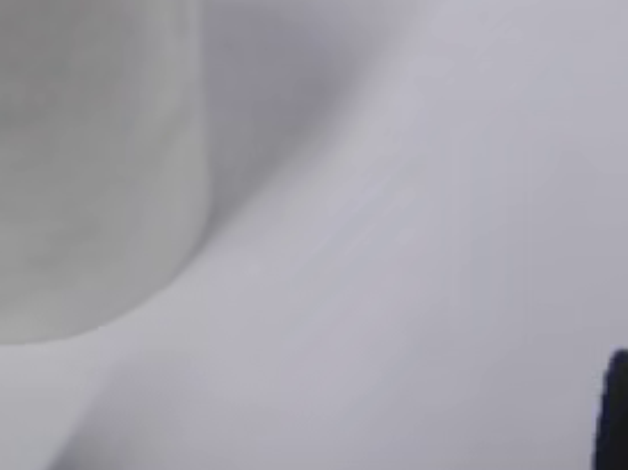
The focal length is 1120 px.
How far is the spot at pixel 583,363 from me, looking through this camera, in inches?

6.1 inches.

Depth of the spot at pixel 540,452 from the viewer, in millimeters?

145 millimeters.

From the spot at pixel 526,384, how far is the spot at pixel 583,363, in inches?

0.3 inches.

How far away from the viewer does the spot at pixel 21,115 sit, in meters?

0.122 meters.

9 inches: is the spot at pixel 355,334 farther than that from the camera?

No.

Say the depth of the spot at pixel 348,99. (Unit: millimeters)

196 millimeters.

